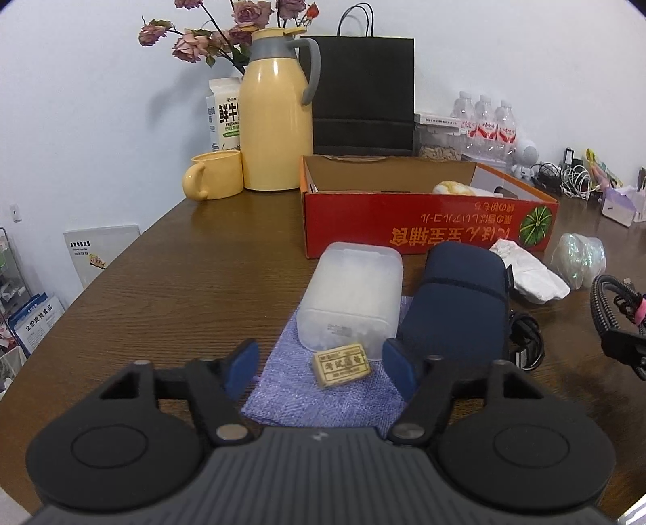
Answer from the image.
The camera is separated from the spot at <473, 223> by thirty centimetres.
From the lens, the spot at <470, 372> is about nine centimetres away.
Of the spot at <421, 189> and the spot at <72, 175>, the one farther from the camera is the spot at <72, 175>.
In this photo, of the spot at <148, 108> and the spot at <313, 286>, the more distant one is the spot at <148, 108>.
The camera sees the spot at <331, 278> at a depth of twenty-one centimetres.
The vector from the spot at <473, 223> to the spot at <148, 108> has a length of eighty-seven centimetres.
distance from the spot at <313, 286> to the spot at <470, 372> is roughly thirteen centimetres
